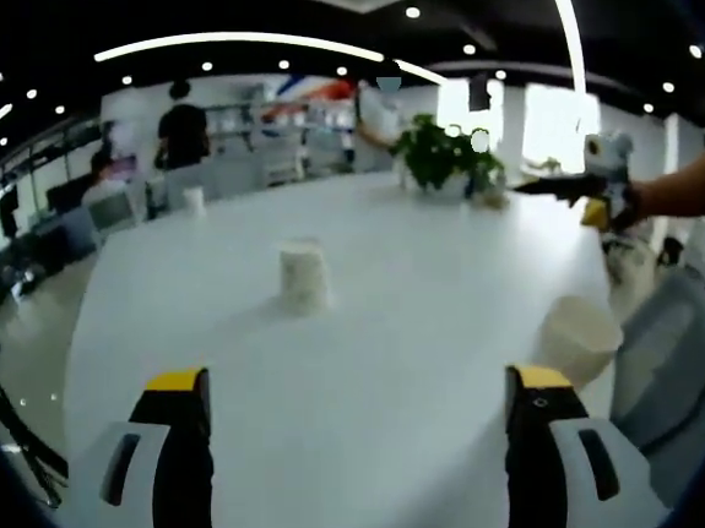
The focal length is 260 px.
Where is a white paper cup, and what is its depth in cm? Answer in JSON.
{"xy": [305, 294], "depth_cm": 31.4}
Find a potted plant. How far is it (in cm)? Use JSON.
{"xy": [439, 157], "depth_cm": 73.9}
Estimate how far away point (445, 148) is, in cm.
70.7
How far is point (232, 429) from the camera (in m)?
0.174
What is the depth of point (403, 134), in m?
0.802
